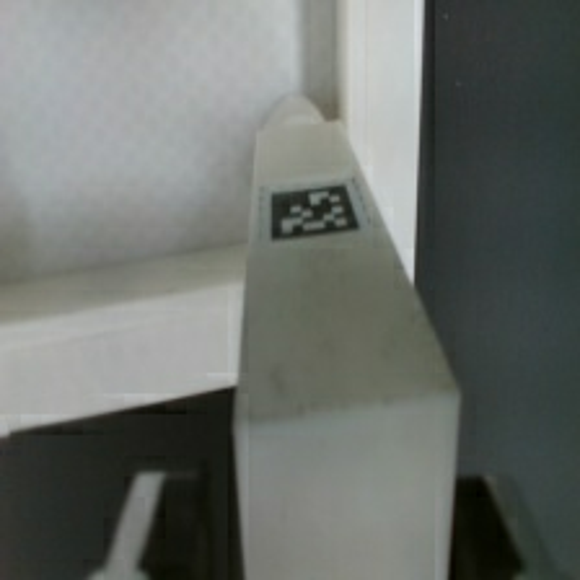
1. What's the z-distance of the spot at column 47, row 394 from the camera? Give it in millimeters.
169 millimeters
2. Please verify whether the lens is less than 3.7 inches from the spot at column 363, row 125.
no
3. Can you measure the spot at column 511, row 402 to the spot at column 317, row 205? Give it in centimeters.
17.6 centimeters
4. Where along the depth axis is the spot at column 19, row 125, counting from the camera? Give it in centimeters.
16.9 centimeters
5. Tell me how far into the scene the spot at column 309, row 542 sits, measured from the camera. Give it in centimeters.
6.1 centimeters
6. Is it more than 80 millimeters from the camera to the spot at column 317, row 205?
yes
